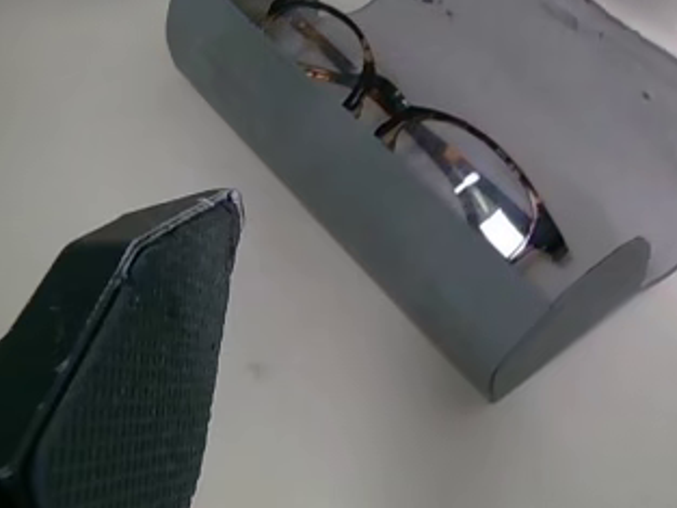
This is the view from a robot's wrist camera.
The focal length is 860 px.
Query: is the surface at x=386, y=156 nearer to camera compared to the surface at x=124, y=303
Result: no
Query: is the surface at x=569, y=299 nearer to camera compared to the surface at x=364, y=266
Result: yes
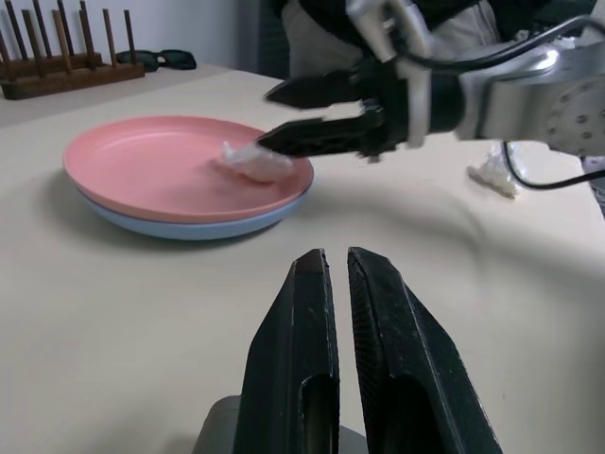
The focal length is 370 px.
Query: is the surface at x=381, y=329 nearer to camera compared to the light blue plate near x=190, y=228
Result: yes
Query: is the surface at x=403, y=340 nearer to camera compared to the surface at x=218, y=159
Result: yes
